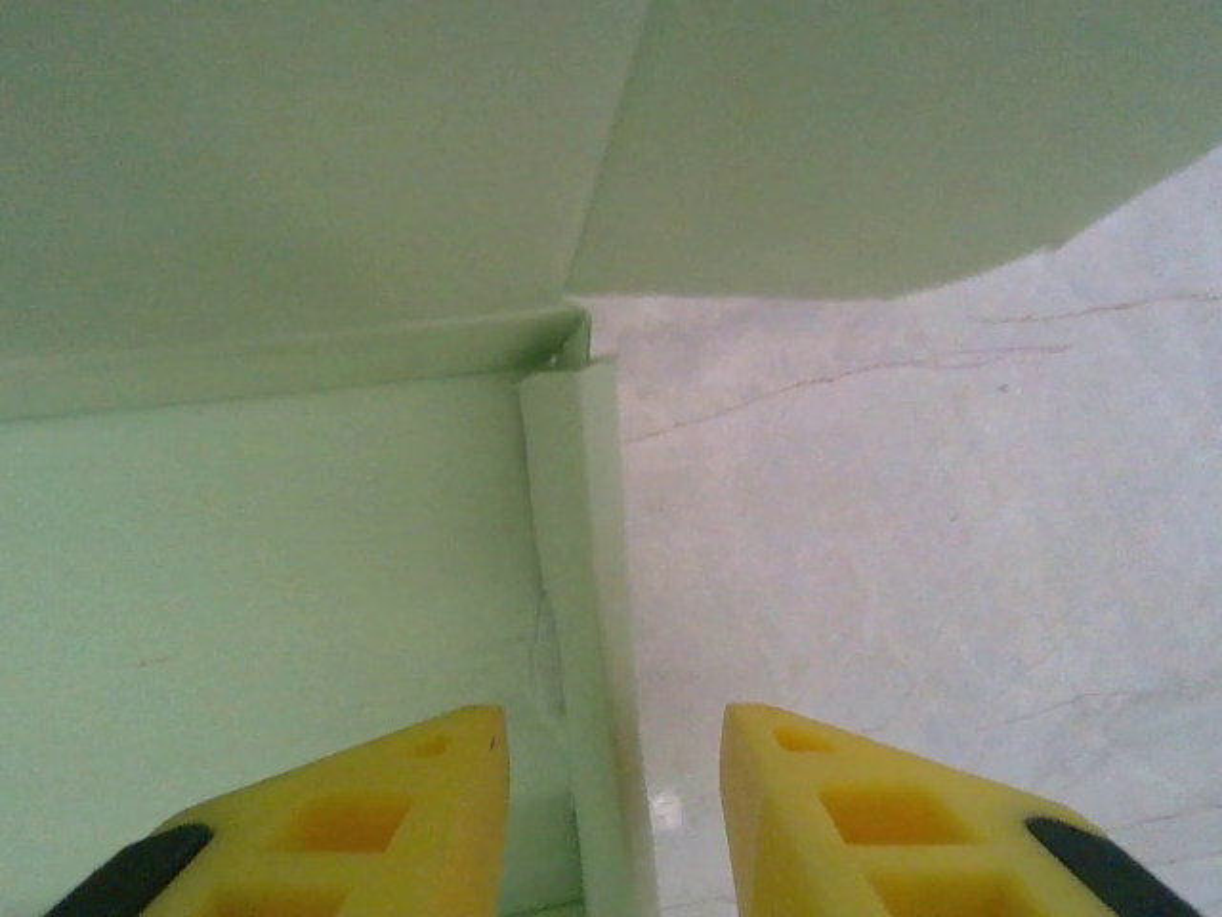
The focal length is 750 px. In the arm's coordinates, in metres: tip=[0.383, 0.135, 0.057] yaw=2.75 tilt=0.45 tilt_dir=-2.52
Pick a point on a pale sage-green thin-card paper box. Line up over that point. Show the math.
Pale sage-green thin-card paper box: at (312, 449)
Spot straight below the gripper: (554, 642)
Error right in the picture ≈ -0.039 m
Error up in the picture ≈ 0.035 m
Picture right, in the arm's axes = (cos(yaw), sin(yaw)) = (cos(2.75), sin(2.75)) = (-0.924, 0.382)
Picture up, in the arm's axes = (-sin(yaw), cos(yaw)) = (-0.382, -0.924)
Move = error right × picture right + error up × picture up = -0.039 × (-0.924, 0.382) + 0.035 × (-0.382, -0.924) = (0.023, -0.047) m
Goal = tip + move = (0.383, 0.135) + (0.023, -0.047) = (0.406, 0.088) m
Length of the move = √(0.023² + (-0.047)²) = 0.052 m
Already lined up (within 0.02 m)? 0.052 ≥ 0.02, so no
